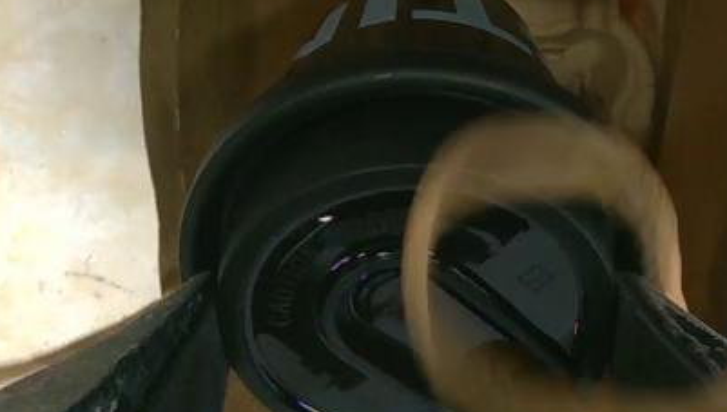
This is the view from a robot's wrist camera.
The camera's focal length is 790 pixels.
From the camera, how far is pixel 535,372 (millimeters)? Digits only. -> 134
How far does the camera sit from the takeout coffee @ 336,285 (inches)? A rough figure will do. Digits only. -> 5
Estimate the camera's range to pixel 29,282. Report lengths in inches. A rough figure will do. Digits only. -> 14
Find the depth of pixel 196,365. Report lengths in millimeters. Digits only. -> 126
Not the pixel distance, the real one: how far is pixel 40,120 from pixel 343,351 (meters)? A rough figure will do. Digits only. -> 0.25
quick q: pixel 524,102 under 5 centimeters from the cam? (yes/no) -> No.
